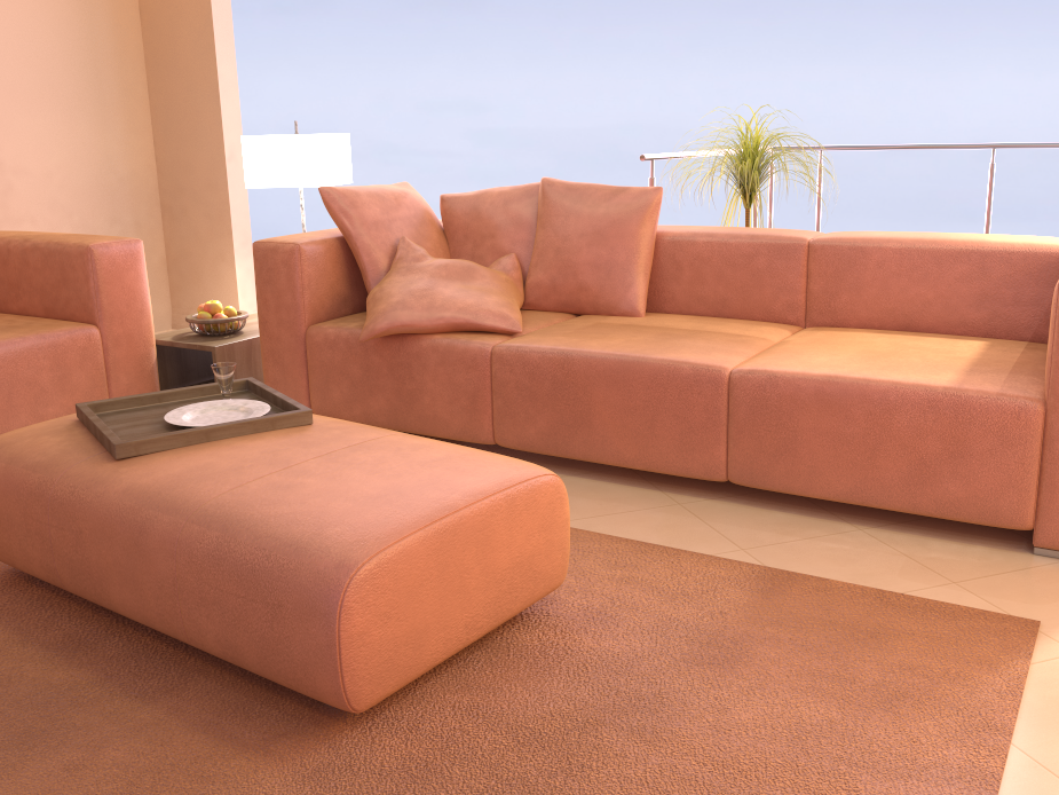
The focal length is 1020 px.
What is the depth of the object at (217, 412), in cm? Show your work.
Opposite edges: (164, 420), (268, 403)
Real span ≈ 24.9 cm
Span in the image = √((268 − 164)² + (420 − 403)²) = 105 px
Distance from the camera = focal length × real span ÷ span in the image = 1020 × 24.9 ÷ 105 = 241.9 cm
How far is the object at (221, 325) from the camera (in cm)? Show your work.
Opposite edges: (185, 319), (249, 316)
Real span ≈ 24.8 cm
Span in the image = √((249 − 185)² + (319 − 316)²) = 64 px
Distance from the camera = focal length × real span ÷ span in the image = 1020 × 24.8 ÷ 64 = 395.2 cm
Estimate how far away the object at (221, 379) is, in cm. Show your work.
Opposite edges: (223, 361), (223, 397)
Real span ≈ 9.2 cm
Span in the image = 397 − 361 = 36 px
Distance from the camera = focal length × real span ÷ span in the image = 1020 × 9.2 ÷ 36 = 260.7 cm
